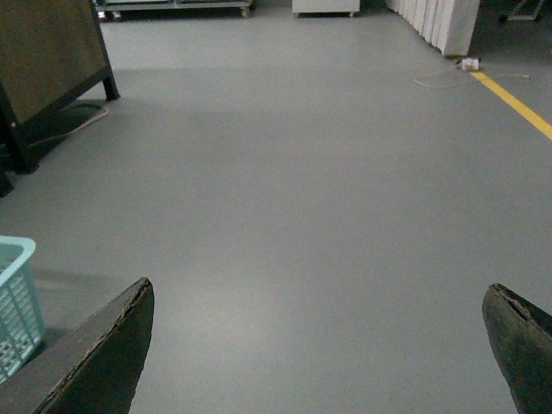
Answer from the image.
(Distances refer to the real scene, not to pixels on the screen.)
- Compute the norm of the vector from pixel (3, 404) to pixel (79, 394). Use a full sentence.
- Between pixel (3, 404) and pixel (79, 394), the distance is 0.4 in.
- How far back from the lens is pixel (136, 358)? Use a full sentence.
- The z-distance from the camera to pixel (136, 358) is 3.5 in.
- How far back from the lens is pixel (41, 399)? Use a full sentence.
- The distance between the lens and pixel (41, 399) is 2.5 in.
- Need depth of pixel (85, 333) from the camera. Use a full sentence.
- The range from the camera to pixel (85, 333) is 3.0 in.
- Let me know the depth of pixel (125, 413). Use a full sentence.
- The distance between the camera and pixel (125, 413) comes out to 3.4 in.
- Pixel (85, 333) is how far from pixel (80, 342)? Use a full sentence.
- The vector from pixel (80, 342) to pixel (85, 333) has a length of 0.1 in.
